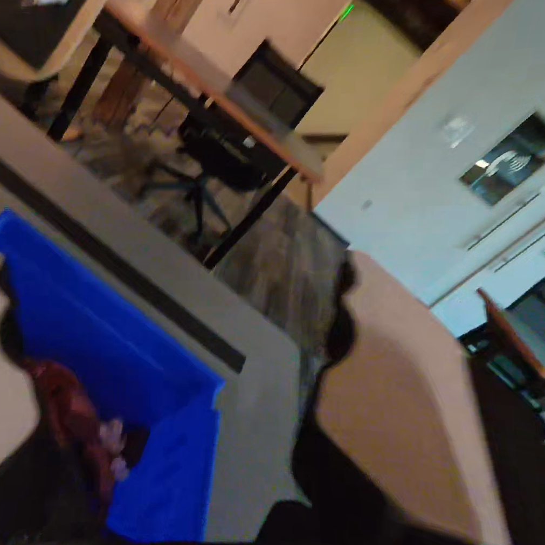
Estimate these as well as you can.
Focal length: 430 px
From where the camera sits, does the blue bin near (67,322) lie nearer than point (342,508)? No
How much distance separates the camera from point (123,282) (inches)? 20.0
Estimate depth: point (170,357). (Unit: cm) 32.7
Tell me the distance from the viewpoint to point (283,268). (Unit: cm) 311.0
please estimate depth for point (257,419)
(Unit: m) 0.512
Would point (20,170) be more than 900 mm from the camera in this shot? No
